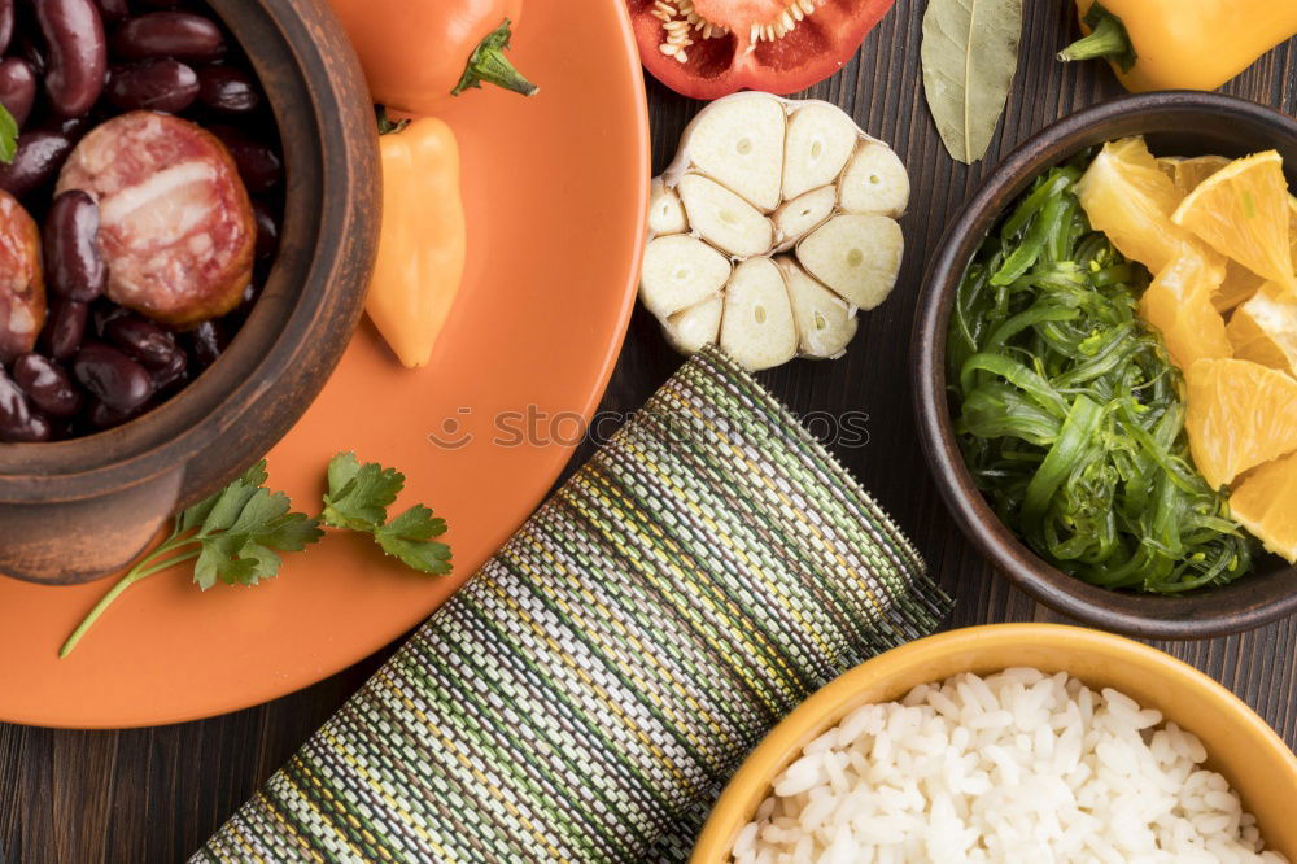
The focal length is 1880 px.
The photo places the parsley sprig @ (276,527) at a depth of 0.410 m.
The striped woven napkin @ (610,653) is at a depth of 0.414 m.
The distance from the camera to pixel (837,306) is 0.457 m.
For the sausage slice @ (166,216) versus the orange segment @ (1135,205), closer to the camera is the sausage slice.
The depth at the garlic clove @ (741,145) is 0.456 m.
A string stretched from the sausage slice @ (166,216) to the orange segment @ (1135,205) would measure 0.211 m.
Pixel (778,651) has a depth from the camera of 0.422 m.
